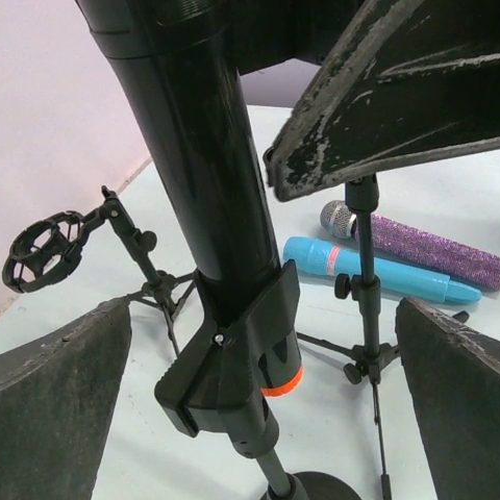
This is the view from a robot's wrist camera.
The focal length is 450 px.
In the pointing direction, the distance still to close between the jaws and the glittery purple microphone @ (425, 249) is 26.3 cm.
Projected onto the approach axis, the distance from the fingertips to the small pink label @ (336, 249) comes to 27.7 cm.
